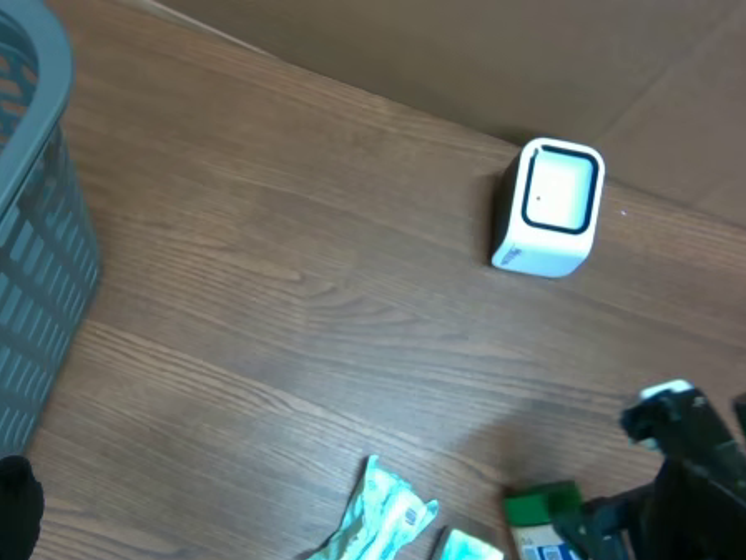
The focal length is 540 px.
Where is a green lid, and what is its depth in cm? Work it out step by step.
Pixel: (554, 497)
Endpoints: (506, 517), (579, 492)
Span in the image = √((579 − 506)² + (517 − 492)²) = 77 px
True span ≈ 6.5 cm
Distance from the camera = focal length × true span / span in the image = 540 × 6.5 / 77 = 45.6 cm
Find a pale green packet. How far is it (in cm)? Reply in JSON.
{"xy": [387, 515], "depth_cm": 47.6}
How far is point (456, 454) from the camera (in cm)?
52.8
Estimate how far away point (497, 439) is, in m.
0.536
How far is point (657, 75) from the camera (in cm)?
51.6
